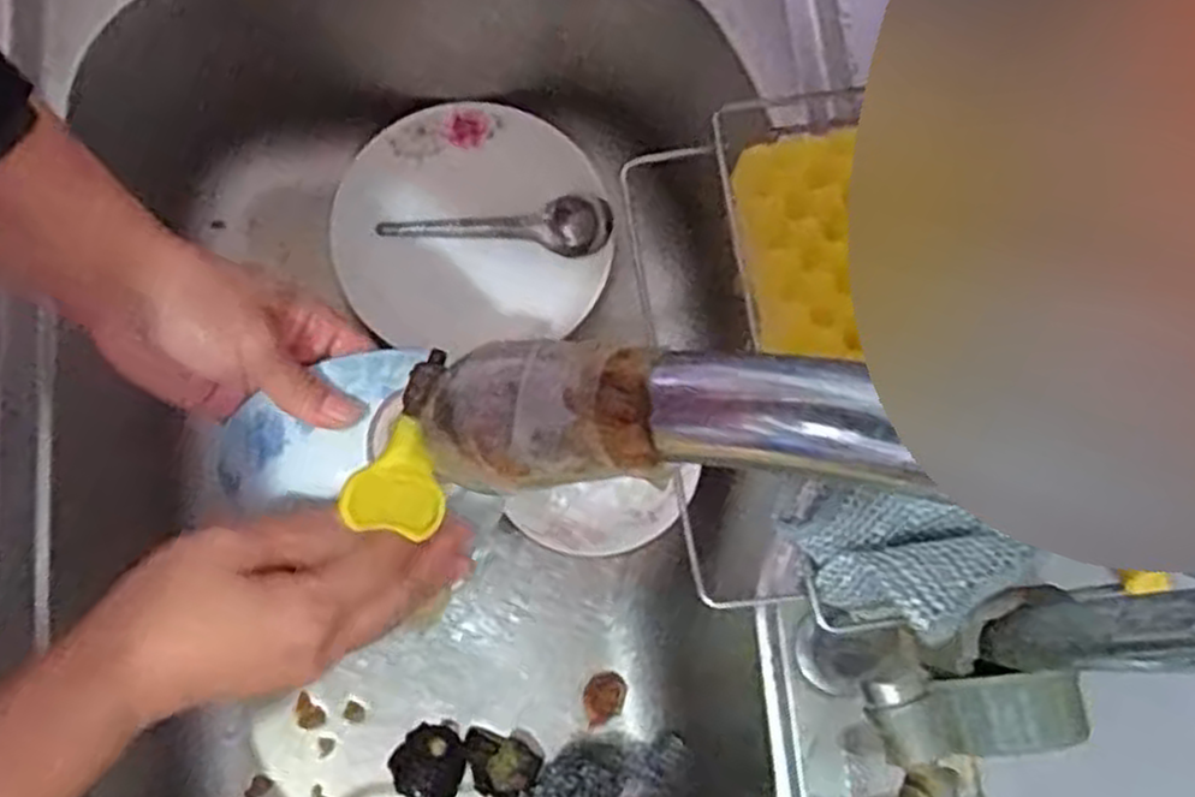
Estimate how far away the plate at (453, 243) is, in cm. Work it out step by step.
Endpoints: (328, 228), (611, 228)
Real size ≈ 19.0 cm
Size in the image = 611 - 328 = 283 px
Focal length ≈ 960 px
Distance = focal length · real size / size in the image = 960 · 19.0 / 283 = 64.5 cm
